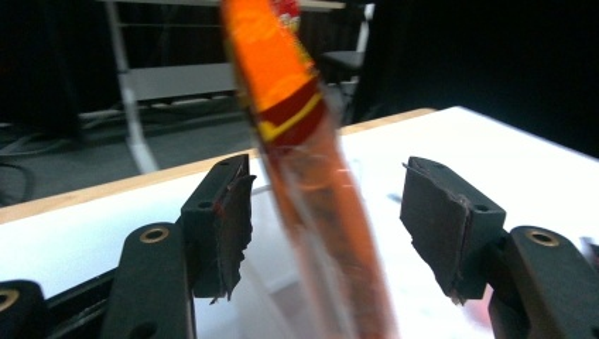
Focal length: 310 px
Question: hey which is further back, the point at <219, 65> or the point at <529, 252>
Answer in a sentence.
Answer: Depth comparison of the point at <219, 65> and the point at <529, 252>: the farther is the point at <219, 65>.

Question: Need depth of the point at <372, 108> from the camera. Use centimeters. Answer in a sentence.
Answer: The z-distance from the camera to the point at <372, 108> is 164.4 cm.

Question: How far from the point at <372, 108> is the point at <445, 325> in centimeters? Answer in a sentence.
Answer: A string stretched from the point at <445, 325> to the point at <372, 108> would measure 151.7 cm.

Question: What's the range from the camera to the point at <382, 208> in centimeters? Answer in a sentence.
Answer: Measured from the camera, the point at <382, 208> is 33.4 cm away.

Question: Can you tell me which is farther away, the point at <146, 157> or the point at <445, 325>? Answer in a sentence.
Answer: Of the point at <146, 157> and the point at <445, 325>, the one with the larger depth is the point at <146, 157>.

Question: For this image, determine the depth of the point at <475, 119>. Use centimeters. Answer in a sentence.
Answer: The range from the camera to the point at <475, 119> is 60.3 cm.

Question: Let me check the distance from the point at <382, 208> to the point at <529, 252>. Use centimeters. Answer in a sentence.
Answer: The Euclidean distance from the point at <382, 208> to the point at <529, 252> measures 27.5 cm.

